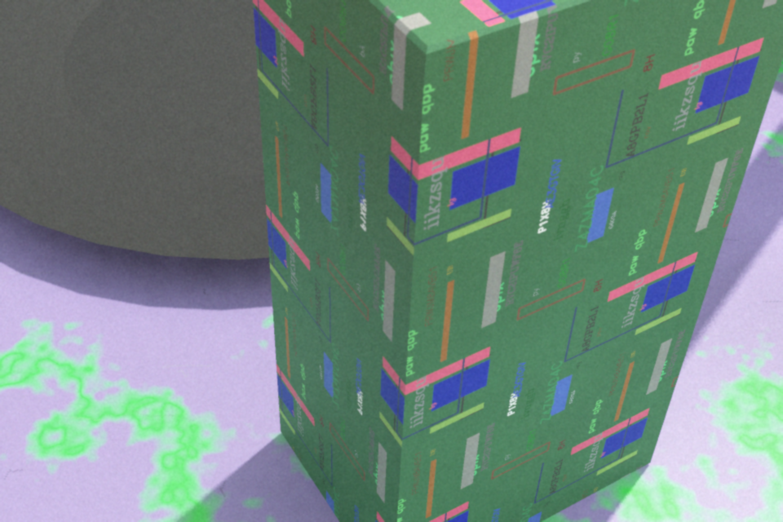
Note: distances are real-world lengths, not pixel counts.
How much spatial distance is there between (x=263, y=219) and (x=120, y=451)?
94 millimetres

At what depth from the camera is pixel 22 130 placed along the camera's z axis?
0.416m

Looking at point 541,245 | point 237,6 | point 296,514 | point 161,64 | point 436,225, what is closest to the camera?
point 436,225

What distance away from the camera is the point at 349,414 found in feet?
0.897

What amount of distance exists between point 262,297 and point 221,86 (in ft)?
0.374

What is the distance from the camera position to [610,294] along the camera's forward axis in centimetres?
25.6

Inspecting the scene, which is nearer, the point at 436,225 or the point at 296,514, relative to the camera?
the point at 436,225

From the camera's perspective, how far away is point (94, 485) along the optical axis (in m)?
0.322

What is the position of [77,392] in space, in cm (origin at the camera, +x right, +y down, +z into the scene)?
(-9.5, 4.0, 34.5)

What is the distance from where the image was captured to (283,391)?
318 mm

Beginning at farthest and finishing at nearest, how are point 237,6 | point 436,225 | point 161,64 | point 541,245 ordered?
point 237,6
point 161,64
point 541,245
point 436,225

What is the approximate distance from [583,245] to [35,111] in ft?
0.869

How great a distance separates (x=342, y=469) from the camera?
29.5cm

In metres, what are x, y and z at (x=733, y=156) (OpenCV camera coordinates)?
(0.074, -0.023, 0.246)

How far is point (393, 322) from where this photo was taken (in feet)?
0.748

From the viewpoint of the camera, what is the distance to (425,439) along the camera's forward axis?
25.3 cm

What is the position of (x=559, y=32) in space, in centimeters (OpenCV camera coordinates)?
(2.8, -3.8, 19.0)

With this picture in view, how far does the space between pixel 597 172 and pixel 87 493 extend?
0.589ft

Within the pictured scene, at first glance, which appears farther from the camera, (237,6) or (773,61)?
(237,6)

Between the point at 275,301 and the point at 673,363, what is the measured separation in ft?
0.345

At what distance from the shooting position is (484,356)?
24.4 centimetres

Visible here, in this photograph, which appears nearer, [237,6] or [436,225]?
[436,225]

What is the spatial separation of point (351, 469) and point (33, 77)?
0.787 ft
